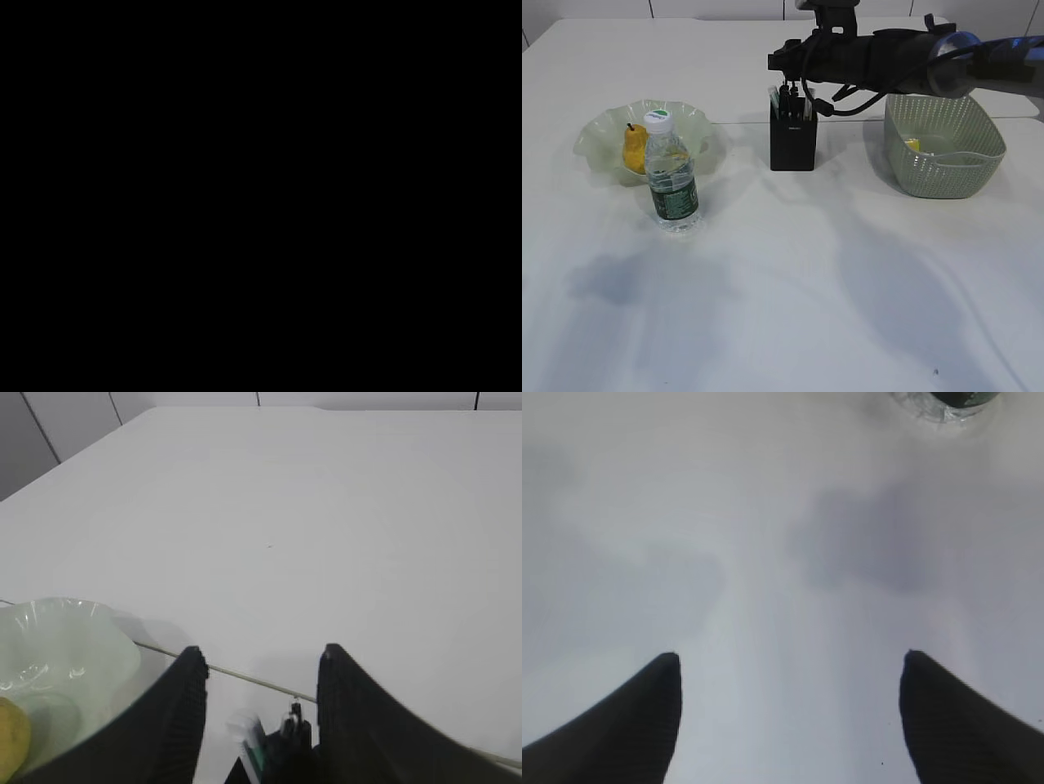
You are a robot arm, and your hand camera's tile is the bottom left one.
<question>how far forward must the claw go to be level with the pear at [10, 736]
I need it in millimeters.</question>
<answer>112</answer>
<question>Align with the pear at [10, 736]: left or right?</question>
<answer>left</answer>
